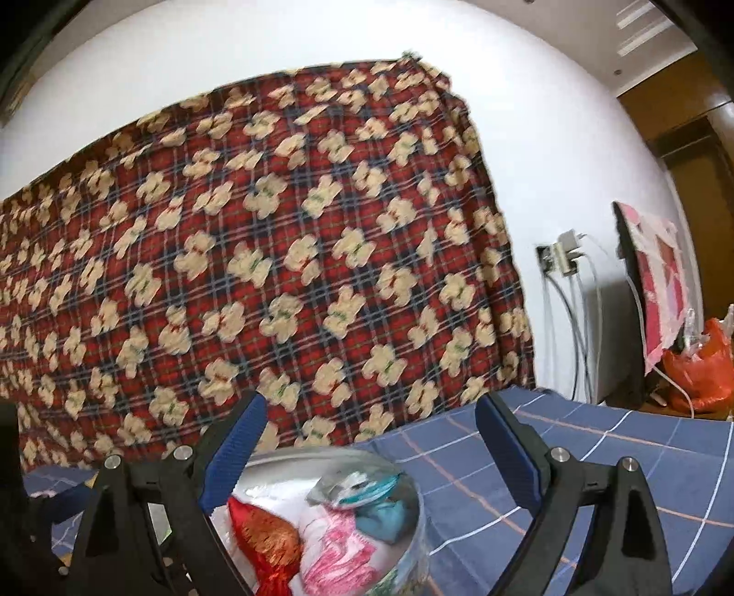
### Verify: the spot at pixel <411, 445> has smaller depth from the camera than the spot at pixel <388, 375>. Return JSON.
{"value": true}

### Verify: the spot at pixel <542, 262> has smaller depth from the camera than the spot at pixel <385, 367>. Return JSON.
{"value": false}

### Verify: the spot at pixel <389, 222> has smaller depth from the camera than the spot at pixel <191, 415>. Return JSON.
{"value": false}

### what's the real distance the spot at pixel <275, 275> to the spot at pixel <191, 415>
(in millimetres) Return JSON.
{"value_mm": 279}

